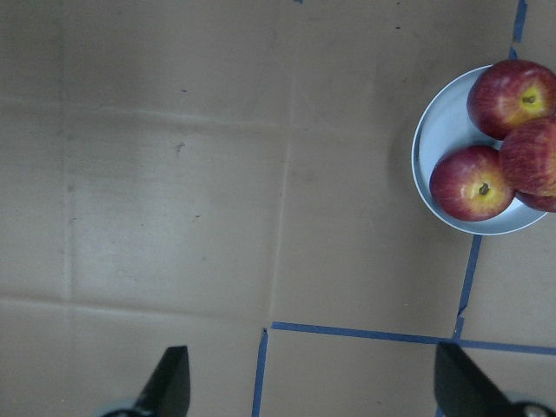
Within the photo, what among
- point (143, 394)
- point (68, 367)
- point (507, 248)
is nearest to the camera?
point (143, 394)

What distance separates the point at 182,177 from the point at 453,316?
367mm

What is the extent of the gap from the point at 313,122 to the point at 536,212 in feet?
0.889

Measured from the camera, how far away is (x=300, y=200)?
465mm

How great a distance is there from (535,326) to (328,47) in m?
0.420

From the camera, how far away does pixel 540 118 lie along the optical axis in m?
0.342

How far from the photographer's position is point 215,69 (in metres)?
0.435

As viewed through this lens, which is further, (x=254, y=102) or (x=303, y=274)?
(x=303, y=274)

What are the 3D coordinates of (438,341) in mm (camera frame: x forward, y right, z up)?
(500, 193, -170)

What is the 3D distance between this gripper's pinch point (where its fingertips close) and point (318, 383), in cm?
39.3

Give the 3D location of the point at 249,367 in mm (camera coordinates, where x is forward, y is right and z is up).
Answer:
(509, -43, -204)

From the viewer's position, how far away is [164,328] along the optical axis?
0.499 m

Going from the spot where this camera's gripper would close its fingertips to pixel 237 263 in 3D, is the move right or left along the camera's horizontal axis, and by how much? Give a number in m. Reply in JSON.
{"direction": "left", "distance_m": 0.066}

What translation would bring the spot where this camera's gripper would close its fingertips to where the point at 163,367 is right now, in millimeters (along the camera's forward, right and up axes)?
(-33, -49, 9)

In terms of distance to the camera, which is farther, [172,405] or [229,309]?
[229,309]

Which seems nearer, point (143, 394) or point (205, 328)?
point (143, 394)

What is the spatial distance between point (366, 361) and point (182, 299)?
0.798 feet

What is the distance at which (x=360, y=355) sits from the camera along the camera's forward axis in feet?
1.655

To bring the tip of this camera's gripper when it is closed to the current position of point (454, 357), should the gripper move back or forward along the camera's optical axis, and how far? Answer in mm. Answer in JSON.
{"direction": "back", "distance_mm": 27}

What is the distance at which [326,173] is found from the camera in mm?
458

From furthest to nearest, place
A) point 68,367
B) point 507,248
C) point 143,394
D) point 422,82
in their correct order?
point 68,367 > point 507,248 > point 422,82 > point 143,394

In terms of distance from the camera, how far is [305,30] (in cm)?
42.7

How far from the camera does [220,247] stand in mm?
476

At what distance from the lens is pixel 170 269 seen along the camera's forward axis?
1.583 ft

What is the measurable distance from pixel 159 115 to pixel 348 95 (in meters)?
0.210

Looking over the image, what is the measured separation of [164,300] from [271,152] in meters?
0.223

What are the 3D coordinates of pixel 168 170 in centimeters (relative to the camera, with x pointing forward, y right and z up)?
(45.8, -13.1, 4.0)
